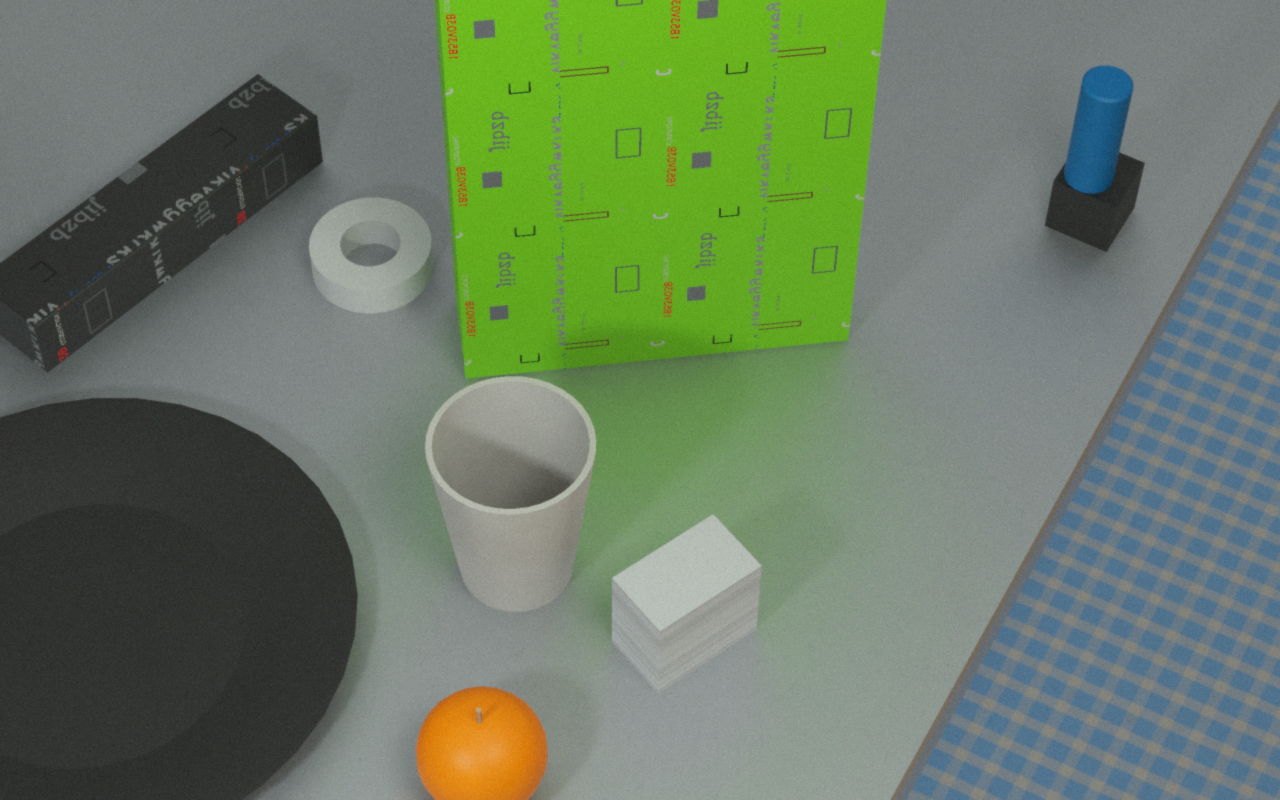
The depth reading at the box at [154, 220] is 142 cm.
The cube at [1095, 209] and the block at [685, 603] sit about 35 cm from each other.
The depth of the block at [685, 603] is 126 cm.
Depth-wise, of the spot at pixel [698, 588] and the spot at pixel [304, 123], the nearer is the spot at pixel [698, 588].
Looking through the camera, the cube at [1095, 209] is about 145 cm away.
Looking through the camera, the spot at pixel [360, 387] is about 141 cm away.
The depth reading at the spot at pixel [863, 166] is 132 cm.
